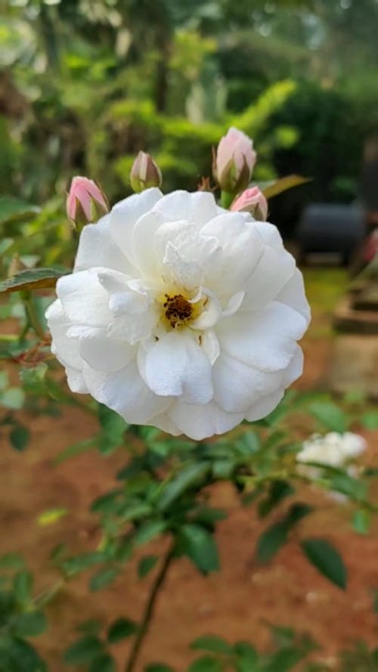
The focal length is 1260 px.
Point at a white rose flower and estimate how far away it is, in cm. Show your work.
Position in the image: (181, 315)
Endpoints: (60, 279), (301, 354)
Size in pixels = sqrt((301 - 60)^2 + (354 - 279)^2) = 252 px
Real size ≈ 7.4 cm
Distance from the camera = focal length * real size / size in pixels = 1260 * 7.4 / 252 = 37.0 cm
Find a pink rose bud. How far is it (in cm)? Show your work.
Position in the image: (234, 161)
Endpoints: (230, 193), (237, 129)
Size in pixels = sqrt((237 - 230)^2 + (193 - 129)^2) = 64 px
Real size ≈ 2.2 cm
Distance from the camera = focal length * real size / size in pixels = 1260 * 2.2 / 64 = 43.3 cm
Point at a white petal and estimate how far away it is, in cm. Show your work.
Position in the image: (262, 336)
Endpoints: (219, 342), (304, 331)
Size in pixels = sqrt((304 - 219)^2 + (342 - 331)^2) = 86 px
Real size ≈ 2.5 cm
Distance from the camera = focal length * real size / size in pixels = 1260 * 2.5 / 86 = 36.6 cm
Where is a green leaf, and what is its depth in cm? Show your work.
Position in the image: (182, 484)
Endpoints: (157, 506), (209, 462)
Size in pixels = sqrt((209 - 157)^2 + (506 - 462)^2) = 68 px
Real size ≈ 3.0 cm
Distance from the camera = focal length * real size / size in pixels = 1260 * 3.0 / 68 = 55.6 cm
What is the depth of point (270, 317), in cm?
37.6
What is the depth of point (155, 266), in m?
0.38
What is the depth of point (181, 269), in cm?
37.2
